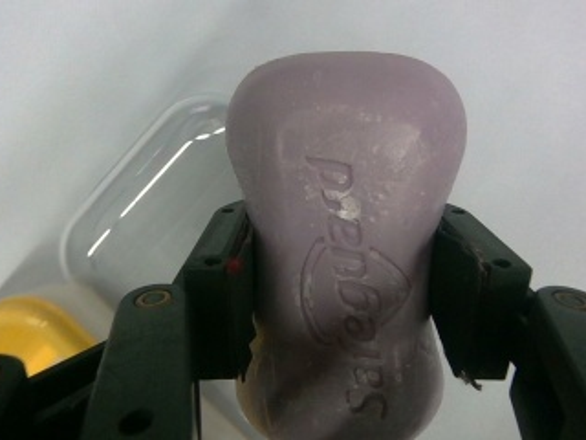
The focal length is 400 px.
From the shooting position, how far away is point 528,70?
148 millimetres

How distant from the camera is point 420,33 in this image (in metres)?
0.15

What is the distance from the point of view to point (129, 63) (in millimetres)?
159

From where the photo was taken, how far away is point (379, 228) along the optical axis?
0.07 m

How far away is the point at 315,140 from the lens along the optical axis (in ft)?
0.22

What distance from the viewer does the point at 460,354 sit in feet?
0.24

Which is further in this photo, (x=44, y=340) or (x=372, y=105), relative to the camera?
(x=44, y=340)

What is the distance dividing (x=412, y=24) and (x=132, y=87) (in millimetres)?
112

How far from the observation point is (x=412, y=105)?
0.07 metres

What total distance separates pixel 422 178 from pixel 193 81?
118 mm

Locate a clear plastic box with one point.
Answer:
[145,206]

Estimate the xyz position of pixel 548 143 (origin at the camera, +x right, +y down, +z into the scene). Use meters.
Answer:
(0.099, -0.029, 0.151)

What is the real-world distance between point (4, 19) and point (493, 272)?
7.81 inches

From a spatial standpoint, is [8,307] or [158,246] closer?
[8,307]

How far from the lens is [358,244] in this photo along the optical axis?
70mm

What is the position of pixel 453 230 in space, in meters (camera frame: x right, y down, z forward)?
(0.033, 0.002, 0.080)

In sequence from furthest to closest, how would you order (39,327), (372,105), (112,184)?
(112,184) → (39,327) → (372,105)
